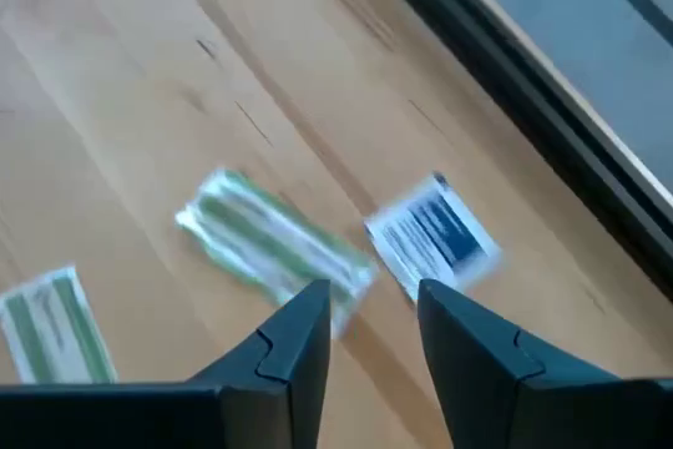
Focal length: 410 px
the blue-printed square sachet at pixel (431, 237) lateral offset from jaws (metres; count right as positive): +0.033
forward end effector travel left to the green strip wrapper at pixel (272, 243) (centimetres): 7.7
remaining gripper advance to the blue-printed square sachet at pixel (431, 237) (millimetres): 84
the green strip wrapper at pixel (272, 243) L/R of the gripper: left
